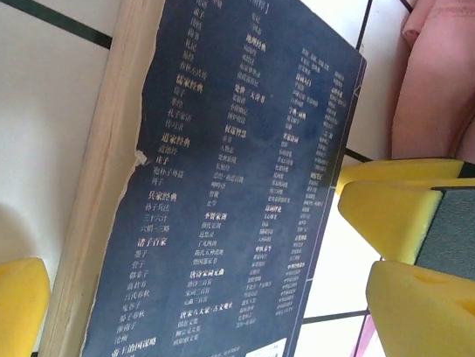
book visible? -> yes
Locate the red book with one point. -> not in this picture
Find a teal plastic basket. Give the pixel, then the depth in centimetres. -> not found
